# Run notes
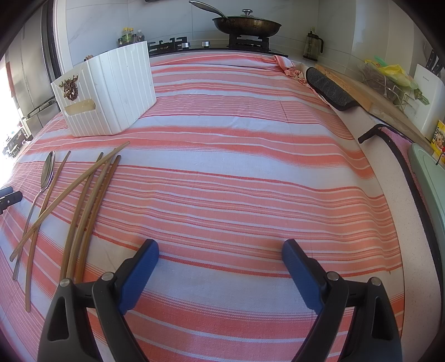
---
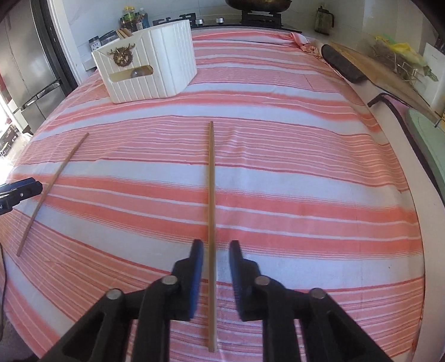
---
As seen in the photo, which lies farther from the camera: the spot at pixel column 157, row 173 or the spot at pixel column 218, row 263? The spot at pixel column 157, row 173
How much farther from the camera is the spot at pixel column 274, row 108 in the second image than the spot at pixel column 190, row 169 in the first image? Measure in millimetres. 79 mm
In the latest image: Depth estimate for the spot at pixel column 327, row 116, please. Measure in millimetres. Around 228 mm
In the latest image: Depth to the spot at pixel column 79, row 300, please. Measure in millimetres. Around 103 mm
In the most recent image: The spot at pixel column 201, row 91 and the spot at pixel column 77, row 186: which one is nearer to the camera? The spot at pixel column 77, row 186
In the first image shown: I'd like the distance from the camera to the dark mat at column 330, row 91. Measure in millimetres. Around 236 mm
